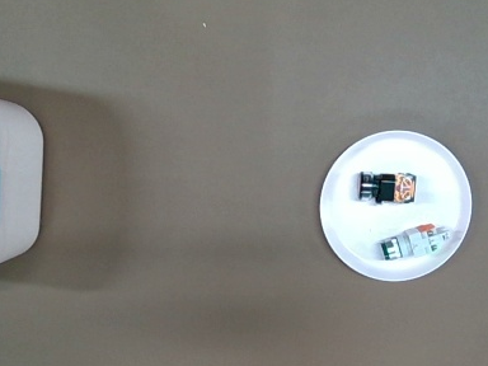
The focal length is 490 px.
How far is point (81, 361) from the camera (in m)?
0.68
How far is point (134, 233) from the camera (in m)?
0.64
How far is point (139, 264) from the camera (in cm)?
65.0
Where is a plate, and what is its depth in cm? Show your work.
Pixel: (355, 225)
Opposite edges: (320, 205), (470, 205)
Span in pixels = 470 - 320 = 150 px
Actual span ~ 18.4 cm
Depth = focal length * actual span / span in pixels = 490 * 18.4 / 150 = 60.1 cm
